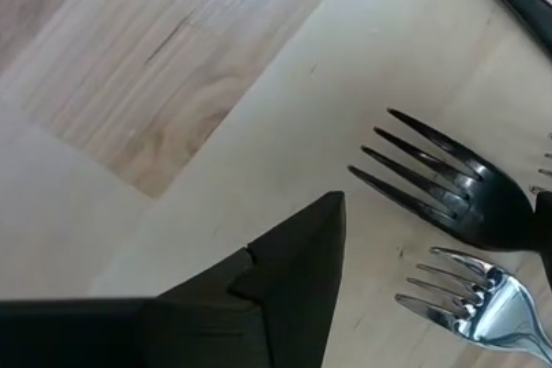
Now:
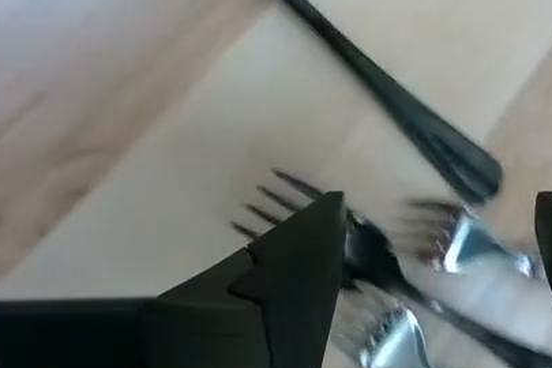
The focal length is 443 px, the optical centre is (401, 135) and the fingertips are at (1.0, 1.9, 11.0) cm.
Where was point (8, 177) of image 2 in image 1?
[163, 97]
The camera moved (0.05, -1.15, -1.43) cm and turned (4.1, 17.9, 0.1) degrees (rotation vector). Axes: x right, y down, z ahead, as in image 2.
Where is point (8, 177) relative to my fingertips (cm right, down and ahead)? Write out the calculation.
In image 1: (163, 97)
Lens distortion: small
Without the rotation = (163, 97) rotated by (-4.1, -17.9, -0.1) degrees = (-58, 124)
Disparity in x = -58 - 8 = -66 px
Pixels from centre = -58 - 401 = -459 px
Depth = (focal length · move right - pixels from centre · move ahead) / disparity = (443 · 0.05 - (-459) · (-1.43)) / (-66) = (22.15 - 656.37) / (-66) = -634.22 / (-66) = 9.6 cm
Right of the camera = (x - centre x) · depth / focal length = (8 - 401) · 9.6 / 443 = -8.5 cm
Down from the camera = (y - centre y) · depth / focal length = (177 - 135) · 9.6 / 443 = 0.9 cm
From the fingertips = (right, down, depth) - fingertips = (-8.5, 0.9, 9.6) - (1.0, 1.9, 11.0) = (-9.5, -1.0, -1.4) cm
Between the fingers? no
